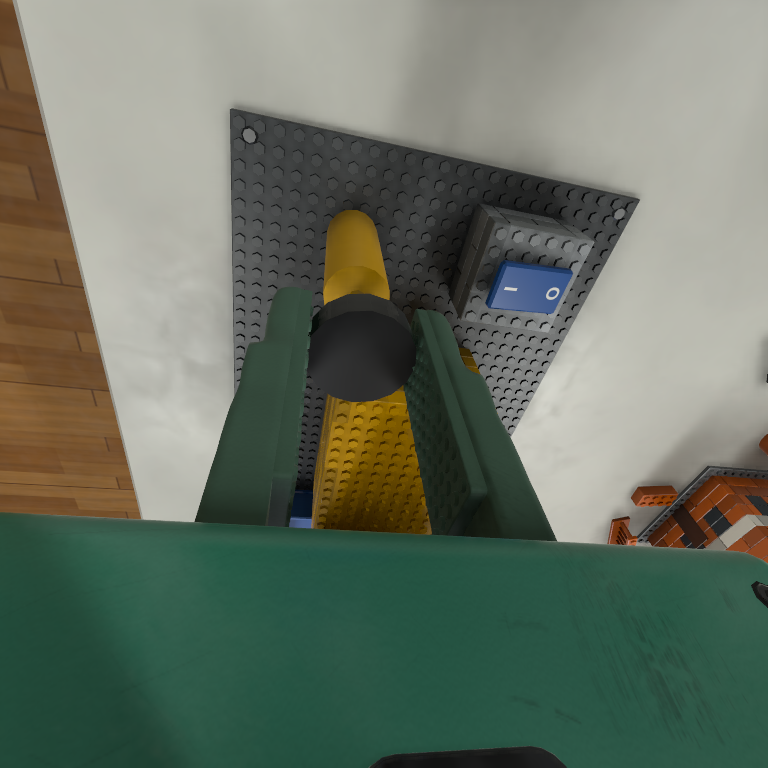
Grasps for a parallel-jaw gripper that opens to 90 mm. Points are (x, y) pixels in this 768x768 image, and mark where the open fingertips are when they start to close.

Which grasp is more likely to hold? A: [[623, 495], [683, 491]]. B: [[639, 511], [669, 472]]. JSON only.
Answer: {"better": "B", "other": "blocked"}

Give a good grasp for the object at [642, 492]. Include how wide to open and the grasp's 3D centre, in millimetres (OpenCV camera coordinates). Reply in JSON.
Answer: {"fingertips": [[641, 511], [661, 472]], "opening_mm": 56, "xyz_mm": [232, 95, 362]}

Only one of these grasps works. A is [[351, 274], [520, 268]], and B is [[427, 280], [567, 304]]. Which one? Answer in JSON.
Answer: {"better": "B", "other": "finger_hits_object"}

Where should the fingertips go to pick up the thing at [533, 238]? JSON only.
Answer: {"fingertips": [[479, 337], [553, 175]]}

